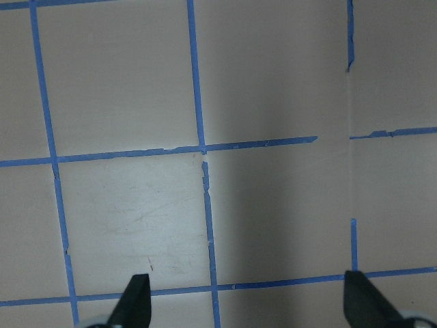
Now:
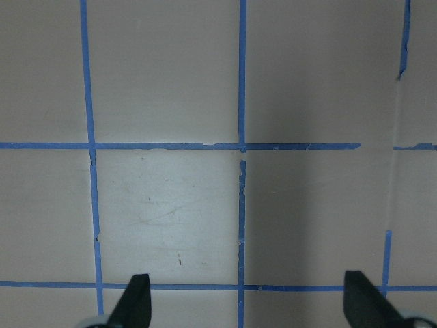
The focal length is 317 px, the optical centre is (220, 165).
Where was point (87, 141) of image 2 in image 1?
[48, 155]
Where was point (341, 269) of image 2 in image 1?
[311, 261]
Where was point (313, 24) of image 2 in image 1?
[260, 25]
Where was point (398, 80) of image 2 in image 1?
[347, 72]
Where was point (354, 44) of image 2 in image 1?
[302, 40]
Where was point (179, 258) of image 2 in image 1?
[150, 264]
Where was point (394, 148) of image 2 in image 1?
[350, 138]
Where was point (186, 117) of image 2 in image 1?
[144, 124]
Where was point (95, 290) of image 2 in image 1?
[69, 303]
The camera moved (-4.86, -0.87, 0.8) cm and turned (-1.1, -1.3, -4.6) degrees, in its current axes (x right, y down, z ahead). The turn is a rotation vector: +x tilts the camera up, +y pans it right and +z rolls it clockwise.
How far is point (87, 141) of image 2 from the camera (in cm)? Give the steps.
Same point in image 1: (48, 155)
Lens distortion: small
Corrected for the turn = (48, 155) rotated by (1.1, 1.3, 4.6) degrees = (59, 136)
Shift in x = 59 - 87 = -28 px
Pixels from centre = 59 - 220 = -161 px
Depth = (focal length · move right - pixels from centre · move ahead) / shift = (317 · (-4.86) - (-161) · 0.8) / (-28) = (-1540.62 - (-128.8)) / (-28) = -1411.82 / (-28) = 50.4 cm
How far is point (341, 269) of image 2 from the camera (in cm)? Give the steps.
Same point in image 1: (311, 261)
Lens distortion: small
Corrected for the turn = (311, 261) rotated by (1.1, 1.3, 4.6) degrees = (310, 262)
Shift in x = 310 - 341 = -31 px
Pixels from centre = 310 - 220 = 90 px
Depth = (focal length · move right - pixels from centre · move ahead) / shift = (317 · (-4.86) - 90 · 0.8) / (-31) = (-1540.62 - 72) / (-31) = -1612.62 / (-31) = 52.0 cm
